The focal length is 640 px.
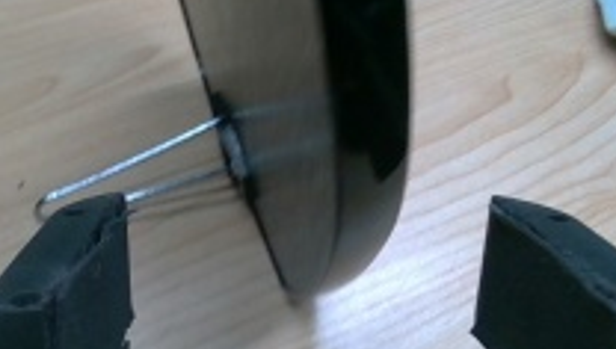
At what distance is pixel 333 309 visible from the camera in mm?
208

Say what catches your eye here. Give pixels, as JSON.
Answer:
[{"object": "thin wire stand", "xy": [116, 170]}, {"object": "mirror", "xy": [312, 57]}]

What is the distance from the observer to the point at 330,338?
200mm

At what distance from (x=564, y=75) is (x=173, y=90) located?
18.5 centimetres

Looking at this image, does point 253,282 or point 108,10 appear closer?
point 253,282

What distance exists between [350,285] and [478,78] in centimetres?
14.1

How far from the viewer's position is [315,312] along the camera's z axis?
0.677 ft

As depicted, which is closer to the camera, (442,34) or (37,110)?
(37,110)

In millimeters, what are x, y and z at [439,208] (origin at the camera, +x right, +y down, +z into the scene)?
(48, 13, 246)

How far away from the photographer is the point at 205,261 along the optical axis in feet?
0.702

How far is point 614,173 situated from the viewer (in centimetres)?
27.4

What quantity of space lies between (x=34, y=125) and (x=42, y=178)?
1.21 inches

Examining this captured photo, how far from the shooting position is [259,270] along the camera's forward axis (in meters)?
0.214

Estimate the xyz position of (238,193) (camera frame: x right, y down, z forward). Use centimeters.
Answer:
(-2.6, 0.7, 23.8)

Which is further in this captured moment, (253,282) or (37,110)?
(37,110)

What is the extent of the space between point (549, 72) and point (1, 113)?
0.250m

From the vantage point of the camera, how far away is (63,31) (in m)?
0.296

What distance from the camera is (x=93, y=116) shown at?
257mm
